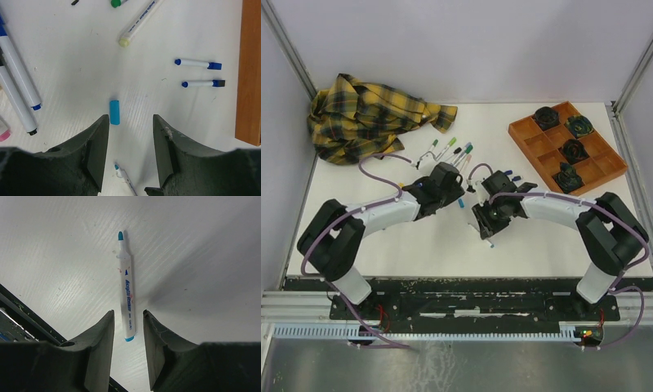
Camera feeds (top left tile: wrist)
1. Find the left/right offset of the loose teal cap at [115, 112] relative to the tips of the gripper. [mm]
left by 20 millimetres
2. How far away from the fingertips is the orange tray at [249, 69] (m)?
0.302 metres
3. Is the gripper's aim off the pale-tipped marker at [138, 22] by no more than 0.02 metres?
no
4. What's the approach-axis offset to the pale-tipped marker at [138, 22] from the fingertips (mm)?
117 millimetres
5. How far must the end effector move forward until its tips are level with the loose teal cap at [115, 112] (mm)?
34 millimetres
